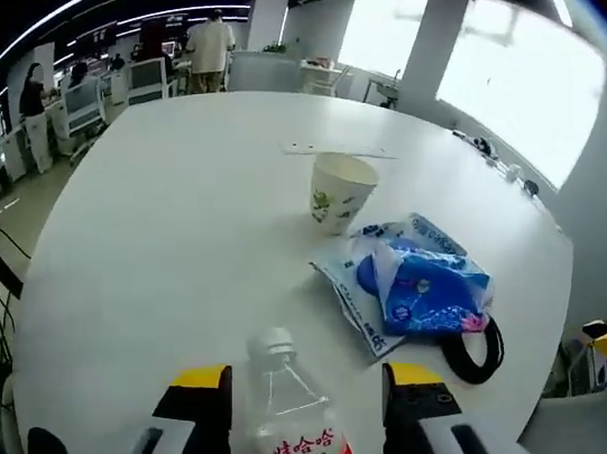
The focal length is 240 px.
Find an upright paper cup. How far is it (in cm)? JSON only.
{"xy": [340, 192], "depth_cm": 22.9}
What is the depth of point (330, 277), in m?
0.207
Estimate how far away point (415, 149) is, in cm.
61.1
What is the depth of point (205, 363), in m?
0.163
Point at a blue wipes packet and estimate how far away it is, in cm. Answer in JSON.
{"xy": [425, 289], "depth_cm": 21.9}
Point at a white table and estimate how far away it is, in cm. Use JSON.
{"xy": [176, 220], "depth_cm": 25.1}
